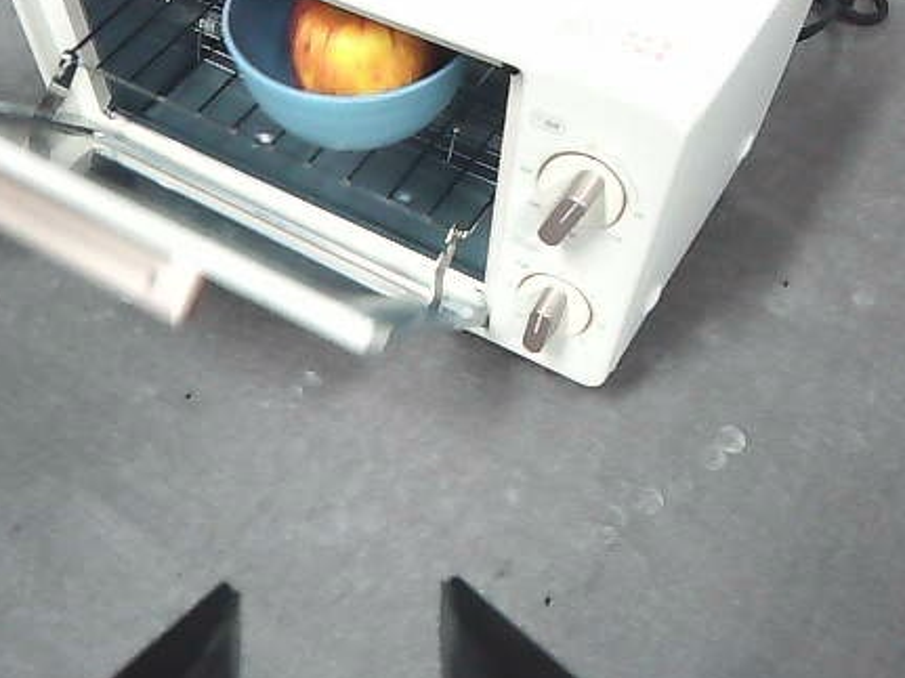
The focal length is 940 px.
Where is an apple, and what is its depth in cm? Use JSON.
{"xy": [355, 45], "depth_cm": 41.2}
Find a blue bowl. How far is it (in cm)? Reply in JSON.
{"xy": [349, 118], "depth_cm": 42.1}
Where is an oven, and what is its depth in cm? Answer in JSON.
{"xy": [635, 74], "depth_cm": 33.6}
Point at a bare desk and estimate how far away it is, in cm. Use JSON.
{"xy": [341, 494], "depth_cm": 47.9}
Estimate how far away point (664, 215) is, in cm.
36.7
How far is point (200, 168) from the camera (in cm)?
54.1
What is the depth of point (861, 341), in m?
0.52
